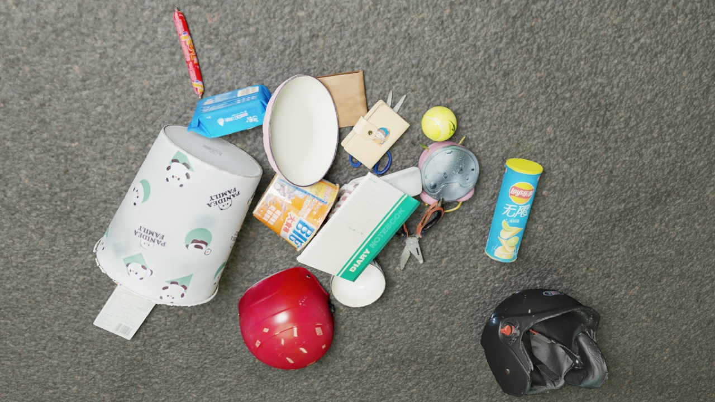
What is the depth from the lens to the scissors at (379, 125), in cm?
98.9
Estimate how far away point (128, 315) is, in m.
1.078
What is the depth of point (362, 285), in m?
1.064
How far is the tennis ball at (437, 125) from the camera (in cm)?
96.5
